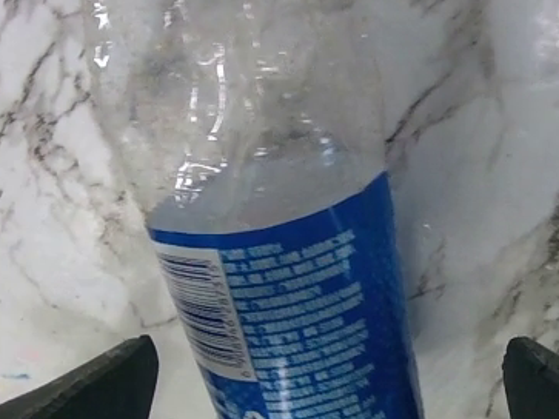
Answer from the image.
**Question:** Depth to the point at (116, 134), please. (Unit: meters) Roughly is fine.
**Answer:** 0.18 meters

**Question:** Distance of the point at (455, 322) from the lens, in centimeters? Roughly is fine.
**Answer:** 18 centimeters

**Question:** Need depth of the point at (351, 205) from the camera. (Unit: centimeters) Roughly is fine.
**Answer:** 13 centimeters

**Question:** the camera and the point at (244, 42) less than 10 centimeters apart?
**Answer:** no

